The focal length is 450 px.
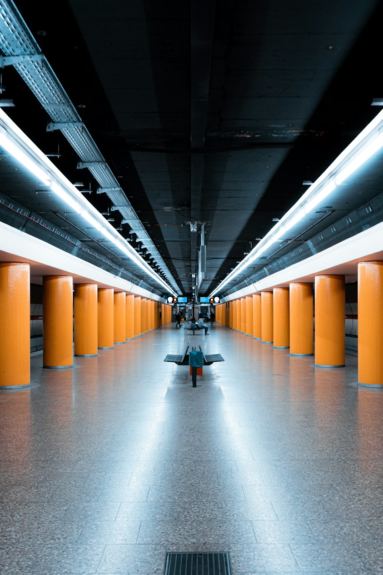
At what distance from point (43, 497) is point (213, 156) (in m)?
5.72

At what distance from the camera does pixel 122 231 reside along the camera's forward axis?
49.3ft

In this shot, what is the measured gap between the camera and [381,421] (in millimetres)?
6188

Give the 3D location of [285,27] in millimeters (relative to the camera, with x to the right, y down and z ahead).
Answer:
(862, -2379, 4193)

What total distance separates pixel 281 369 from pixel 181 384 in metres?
3.65

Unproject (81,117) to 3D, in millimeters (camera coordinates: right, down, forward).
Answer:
(-1430, -2201, 5949)

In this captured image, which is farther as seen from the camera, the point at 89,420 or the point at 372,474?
the point at 89,420

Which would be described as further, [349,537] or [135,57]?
[135,57]

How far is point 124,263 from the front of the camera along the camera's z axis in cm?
2201

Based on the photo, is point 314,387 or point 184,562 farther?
point 314,387

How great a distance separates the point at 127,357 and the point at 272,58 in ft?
40.7

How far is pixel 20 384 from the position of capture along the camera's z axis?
9.36 meters

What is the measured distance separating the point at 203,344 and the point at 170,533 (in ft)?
56.5

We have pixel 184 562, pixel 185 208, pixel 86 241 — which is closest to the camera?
pixel 184 562

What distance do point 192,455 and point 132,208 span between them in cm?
774

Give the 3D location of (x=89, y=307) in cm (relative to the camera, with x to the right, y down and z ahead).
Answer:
(-367, 73, 1622)

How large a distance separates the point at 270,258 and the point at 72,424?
15.0m

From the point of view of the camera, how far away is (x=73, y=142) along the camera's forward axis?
6.47 m

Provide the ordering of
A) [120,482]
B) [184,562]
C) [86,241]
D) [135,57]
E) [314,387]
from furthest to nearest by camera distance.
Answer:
[86,241] → [314,387] → [135,57] → [120,482] → [184,562]

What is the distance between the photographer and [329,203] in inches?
407

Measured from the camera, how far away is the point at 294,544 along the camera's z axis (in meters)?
2.83

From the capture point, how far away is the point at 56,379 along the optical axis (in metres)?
10.6

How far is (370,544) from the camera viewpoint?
2823 millimetres
